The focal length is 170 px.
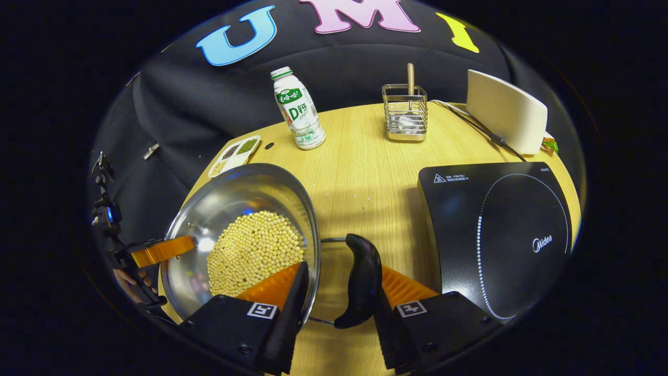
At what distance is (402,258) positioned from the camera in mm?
156

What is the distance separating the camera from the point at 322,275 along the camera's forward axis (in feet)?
0.55

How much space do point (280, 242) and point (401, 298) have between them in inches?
6.03

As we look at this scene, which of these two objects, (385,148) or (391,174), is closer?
(391,174)

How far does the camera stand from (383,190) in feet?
0.73

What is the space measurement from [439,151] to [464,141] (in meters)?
0.08

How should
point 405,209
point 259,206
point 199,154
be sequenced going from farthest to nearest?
point 199,154 > point 259,206 > point 405,209

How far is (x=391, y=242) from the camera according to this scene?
0.567ft

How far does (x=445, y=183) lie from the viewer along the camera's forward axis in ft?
0.48

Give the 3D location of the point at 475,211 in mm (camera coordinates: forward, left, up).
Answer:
(117, -136, -21)

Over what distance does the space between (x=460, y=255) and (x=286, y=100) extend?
33.3cm

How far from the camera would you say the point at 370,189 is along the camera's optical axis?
22.8 cm

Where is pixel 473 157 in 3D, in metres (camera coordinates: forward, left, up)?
(0.212, -0.242, 0.069)

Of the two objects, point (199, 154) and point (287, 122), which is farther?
point (199, 154)

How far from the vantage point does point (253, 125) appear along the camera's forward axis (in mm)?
583

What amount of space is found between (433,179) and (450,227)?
62 millimetres

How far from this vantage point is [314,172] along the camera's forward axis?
0.28 m
